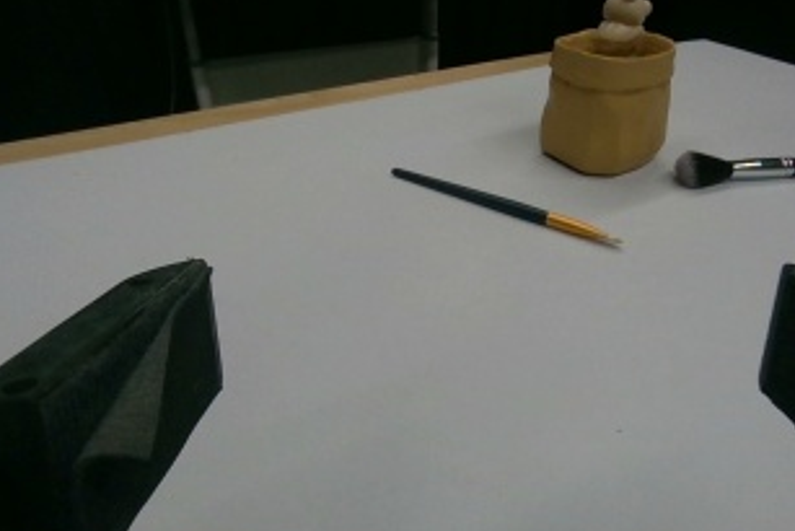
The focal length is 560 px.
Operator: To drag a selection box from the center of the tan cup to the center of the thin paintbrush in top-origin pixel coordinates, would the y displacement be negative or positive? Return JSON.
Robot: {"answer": "positive"}
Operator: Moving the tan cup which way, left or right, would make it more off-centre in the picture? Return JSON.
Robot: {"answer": "right"}
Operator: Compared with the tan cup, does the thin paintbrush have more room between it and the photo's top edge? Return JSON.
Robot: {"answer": "yes"}
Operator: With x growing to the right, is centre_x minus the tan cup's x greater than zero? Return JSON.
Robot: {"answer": "no"}
